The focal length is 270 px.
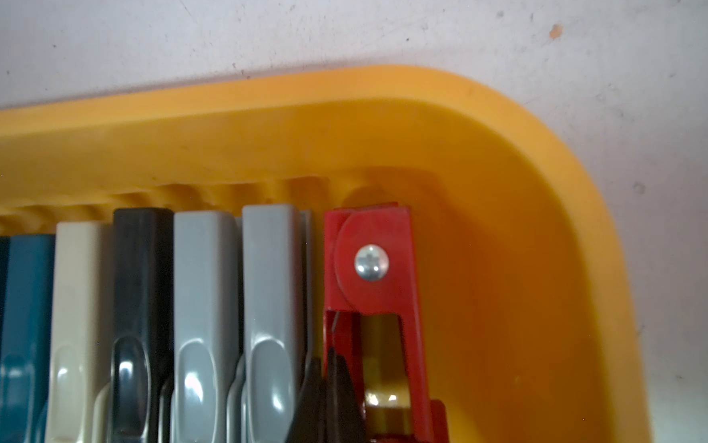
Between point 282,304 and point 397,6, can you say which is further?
point 397,6

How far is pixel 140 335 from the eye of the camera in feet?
0.348

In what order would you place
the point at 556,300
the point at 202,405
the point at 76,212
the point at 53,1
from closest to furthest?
1. the point at 556,300
2. the point at 202,405
3. the point at 76,212
4. the point at 53,1

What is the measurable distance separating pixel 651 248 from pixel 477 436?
11.4cm

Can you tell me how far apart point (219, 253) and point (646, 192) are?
0.197 m

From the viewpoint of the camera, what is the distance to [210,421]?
4.09 inches

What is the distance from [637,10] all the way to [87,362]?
0.298 metres

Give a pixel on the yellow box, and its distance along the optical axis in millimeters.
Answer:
(333,100), 70 millimeters

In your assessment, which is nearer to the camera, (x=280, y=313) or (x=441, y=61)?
(x=280, y=313)

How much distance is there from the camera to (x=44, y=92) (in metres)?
0.153

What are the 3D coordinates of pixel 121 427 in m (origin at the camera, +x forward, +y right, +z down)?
(0.104, -0.096, 0.079)

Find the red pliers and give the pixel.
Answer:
(374,270)

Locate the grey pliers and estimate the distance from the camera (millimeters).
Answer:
(271, 290), 108 millimeters

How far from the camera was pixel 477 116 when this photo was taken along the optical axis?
0.066m

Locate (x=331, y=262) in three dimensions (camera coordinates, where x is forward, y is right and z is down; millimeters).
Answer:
(98, -8, 14)

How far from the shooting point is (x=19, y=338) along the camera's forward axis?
4.33 inches

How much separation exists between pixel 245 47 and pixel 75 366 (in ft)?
0.550

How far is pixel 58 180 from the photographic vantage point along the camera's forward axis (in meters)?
0.105

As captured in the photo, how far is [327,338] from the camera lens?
0.323 ft

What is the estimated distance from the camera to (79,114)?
74mm
